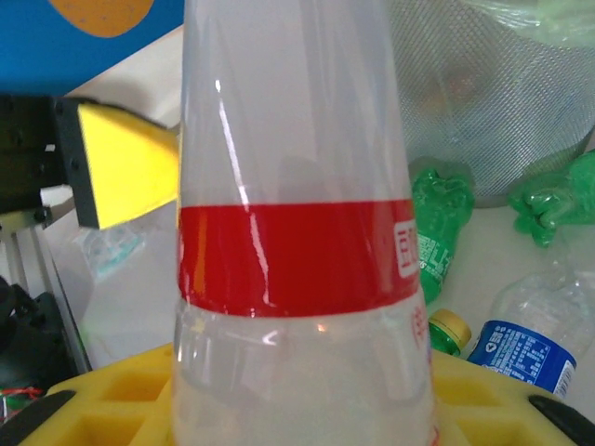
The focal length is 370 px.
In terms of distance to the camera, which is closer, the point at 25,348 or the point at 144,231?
the point at 25,348

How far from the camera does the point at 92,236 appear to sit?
517mm

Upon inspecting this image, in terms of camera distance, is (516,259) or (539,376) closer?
(539,376)

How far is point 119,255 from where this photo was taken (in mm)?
476

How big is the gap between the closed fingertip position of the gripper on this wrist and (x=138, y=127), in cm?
12.1

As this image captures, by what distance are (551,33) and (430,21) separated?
0.226ft

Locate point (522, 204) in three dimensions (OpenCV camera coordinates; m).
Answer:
(0.193, -0.015, 0.308)

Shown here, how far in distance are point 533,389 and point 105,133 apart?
172 millimetres

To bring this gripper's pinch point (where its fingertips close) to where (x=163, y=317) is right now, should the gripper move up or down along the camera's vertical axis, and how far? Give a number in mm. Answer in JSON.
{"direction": "down", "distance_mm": 68}

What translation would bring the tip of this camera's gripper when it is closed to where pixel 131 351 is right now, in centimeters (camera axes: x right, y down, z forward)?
(-17.1, 9.9, 28.1)

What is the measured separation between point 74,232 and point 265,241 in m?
0.589

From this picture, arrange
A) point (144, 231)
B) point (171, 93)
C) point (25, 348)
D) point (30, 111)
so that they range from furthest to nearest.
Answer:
point (171, 93)
point (144, 231)
point (25, 348)
point (30, 111)

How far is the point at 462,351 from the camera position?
0.920 feet

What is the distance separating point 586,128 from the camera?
309mm

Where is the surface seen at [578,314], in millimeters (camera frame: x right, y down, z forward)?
(182, 59, 232)

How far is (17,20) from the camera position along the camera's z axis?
483 mm

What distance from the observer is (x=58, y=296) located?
1.520ft

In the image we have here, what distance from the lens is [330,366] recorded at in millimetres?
45

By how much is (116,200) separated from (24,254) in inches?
19.59

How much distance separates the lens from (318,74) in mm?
50

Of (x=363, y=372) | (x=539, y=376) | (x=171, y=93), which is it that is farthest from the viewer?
(x=171, y=93)

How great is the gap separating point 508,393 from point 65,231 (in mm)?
619

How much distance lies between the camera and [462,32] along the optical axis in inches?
9.03

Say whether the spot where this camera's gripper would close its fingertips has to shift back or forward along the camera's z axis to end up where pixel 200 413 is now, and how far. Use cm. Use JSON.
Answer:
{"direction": "back", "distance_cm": 4.7}

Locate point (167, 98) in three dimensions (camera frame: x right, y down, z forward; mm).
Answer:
(-230, -223, 654)

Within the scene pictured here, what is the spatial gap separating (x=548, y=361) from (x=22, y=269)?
2.044 feet
